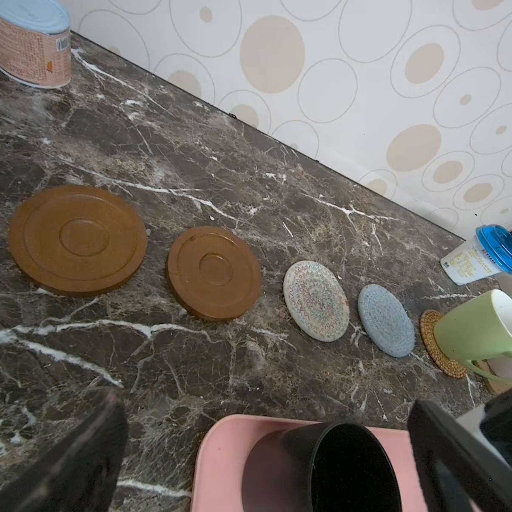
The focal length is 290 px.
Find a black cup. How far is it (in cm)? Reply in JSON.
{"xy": [321, 466], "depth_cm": 25.5}
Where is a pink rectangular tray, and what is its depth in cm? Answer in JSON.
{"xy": [230, 440], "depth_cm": 25.2}
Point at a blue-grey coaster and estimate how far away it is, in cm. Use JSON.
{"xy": [387, 322], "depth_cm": 42.8}
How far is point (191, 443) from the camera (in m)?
0.240
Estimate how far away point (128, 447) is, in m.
0.218
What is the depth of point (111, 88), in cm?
38.8
